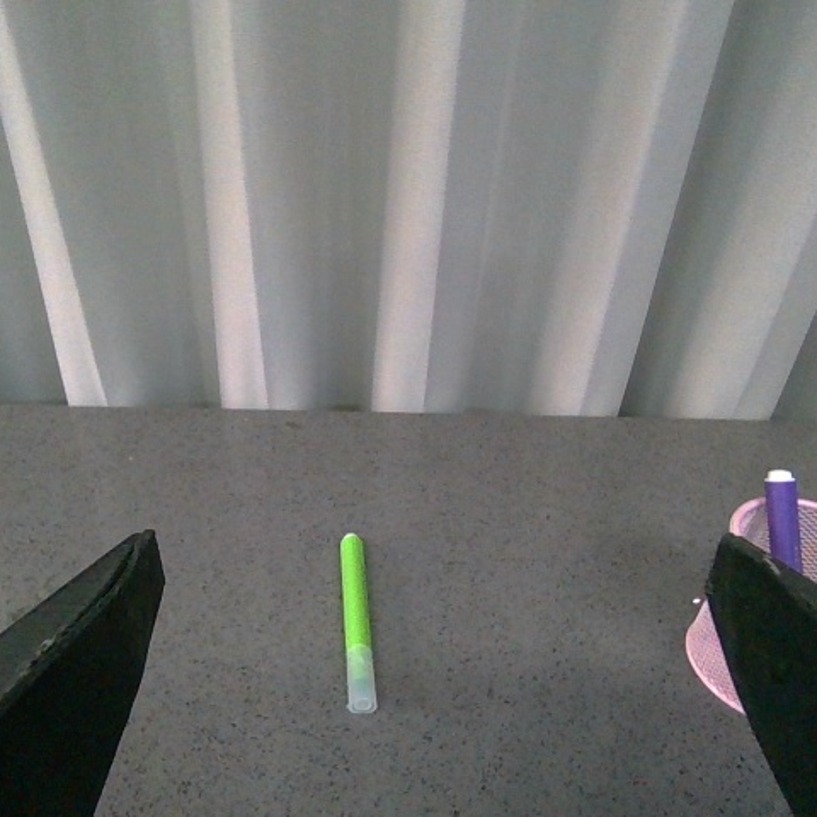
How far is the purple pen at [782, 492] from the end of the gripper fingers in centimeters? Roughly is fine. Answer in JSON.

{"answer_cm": 36}

